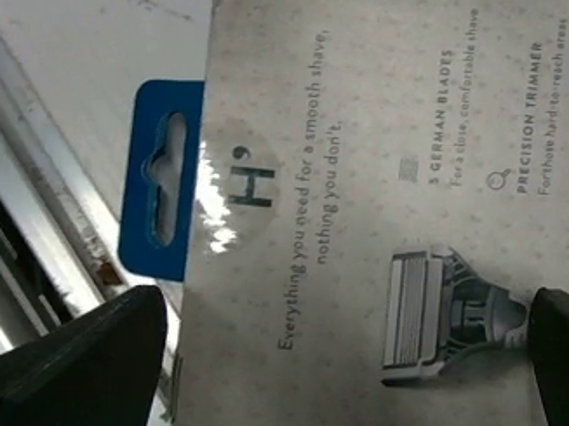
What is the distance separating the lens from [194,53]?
0.194 m

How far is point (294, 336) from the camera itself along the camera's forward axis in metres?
0.155

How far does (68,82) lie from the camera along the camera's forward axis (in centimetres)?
19.9

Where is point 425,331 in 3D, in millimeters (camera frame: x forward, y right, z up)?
(152, 32, -27)

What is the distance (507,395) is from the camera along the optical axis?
0.150m

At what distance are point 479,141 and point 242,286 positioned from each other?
0.205 feet

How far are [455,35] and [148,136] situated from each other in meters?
0.083

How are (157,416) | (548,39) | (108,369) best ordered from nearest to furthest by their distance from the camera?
(108,369), (548,39), (157,416)

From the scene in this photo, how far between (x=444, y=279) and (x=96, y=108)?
110 mm

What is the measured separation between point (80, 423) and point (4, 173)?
113mm

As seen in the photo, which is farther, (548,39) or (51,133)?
(51,133)

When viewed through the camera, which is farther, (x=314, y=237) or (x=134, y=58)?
(x=134, y=58)

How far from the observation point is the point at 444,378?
5.96 inches

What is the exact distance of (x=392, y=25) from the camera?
154mm

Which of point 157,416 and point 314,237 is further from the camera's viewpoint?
point 157,416

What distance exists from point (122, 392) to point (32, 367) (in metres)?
0.029

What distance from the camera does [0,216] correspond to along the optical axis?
0.206 m

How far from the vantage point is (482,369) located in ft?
0.494

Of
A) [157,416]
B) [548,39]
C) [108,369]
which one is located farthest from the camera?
[157,416]

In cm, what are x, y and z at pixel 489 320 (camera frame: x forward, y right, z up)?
(15.0, 4.6, -2.4)

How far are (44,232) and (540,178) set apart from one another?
13.5 centimetres

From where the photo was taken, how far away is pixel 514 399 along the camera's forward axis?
0.491 ft

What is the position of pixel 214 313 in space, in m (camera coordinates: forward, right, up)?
(0.157, -0.015, -0.023)
